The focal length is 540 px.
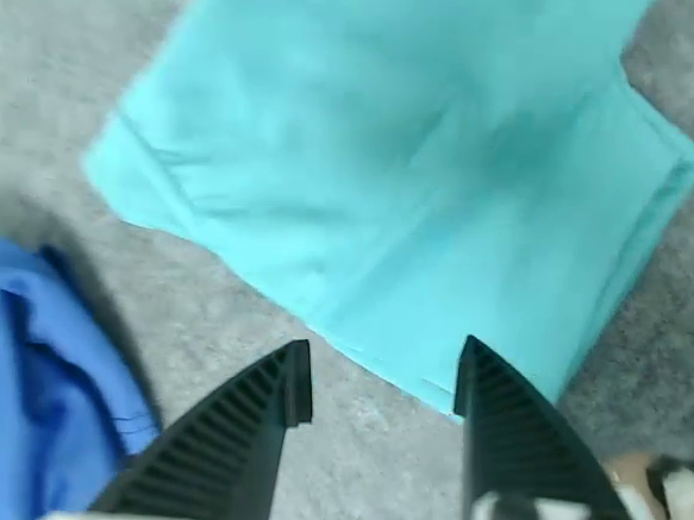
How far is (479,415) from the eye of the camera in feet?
0.337

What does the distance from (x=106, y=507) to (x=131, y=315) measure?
197 mm

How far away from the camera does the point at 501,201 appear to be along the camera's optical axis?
21.1 centimetres

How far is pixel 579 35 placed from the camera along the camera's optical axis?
7.76 inches

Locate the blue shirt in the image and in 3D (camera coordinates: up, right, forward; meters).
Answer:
(24, 369), at (-0.049, -0.144, 0.239)

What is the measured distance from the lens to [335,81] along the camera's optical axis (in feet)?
0.730

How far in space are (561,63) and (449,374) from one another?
0.127 m

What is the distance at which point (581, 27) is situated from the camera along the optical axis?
197 millimetres

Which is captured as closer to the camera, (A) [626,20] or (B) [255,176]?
(A) [626,20]

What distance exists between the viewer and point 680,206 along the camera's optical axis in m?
0.195

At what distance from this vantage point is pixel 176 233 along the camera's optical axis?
0.250 metres

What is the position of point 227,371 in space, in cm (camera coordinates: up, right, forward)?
(-5.3, -5.6, 25.2)

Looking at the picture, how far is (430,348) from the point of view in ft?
0.735

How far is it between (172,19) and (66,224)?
11.1 centimetres

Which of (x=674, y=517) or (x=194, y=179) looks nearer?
(x=674, y=517)

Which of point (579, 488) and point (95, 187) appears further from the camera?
point (95, 187)

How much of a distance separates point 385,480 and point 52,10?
266 mm

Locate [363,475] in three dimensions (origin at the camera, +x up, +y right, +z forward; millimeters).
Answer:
(-95, 7, 237)
